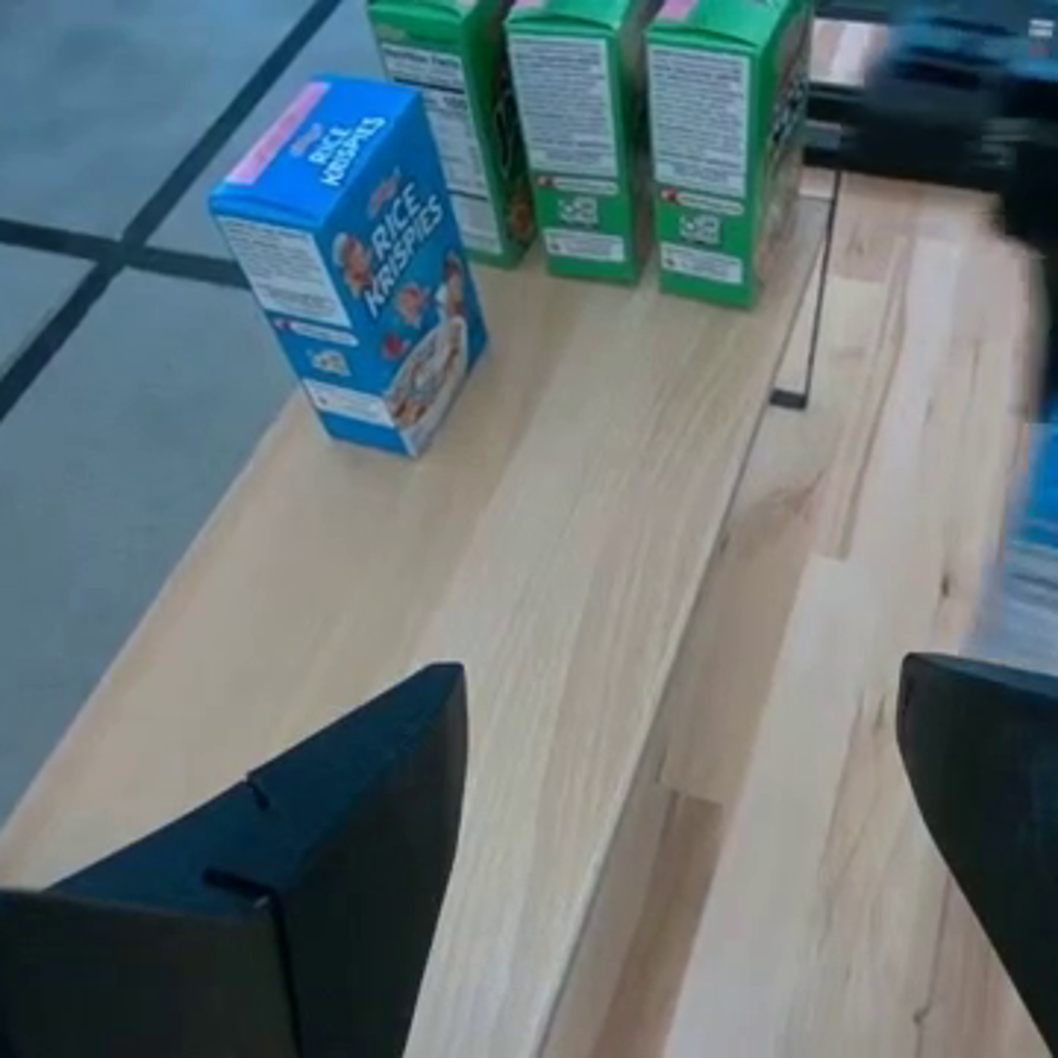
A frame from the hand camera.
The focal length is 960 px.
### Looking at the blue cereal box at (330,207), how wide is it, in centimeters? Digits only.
8.0

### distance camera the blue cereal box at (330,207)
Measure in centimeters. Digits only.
29.4

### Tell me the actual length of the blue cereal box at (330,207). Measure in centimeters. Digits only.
12.4

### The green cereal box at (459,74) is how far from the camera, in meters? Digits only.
0.363

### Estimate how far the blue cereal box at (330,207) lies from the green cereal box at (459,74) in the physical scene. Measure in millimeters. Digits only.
106

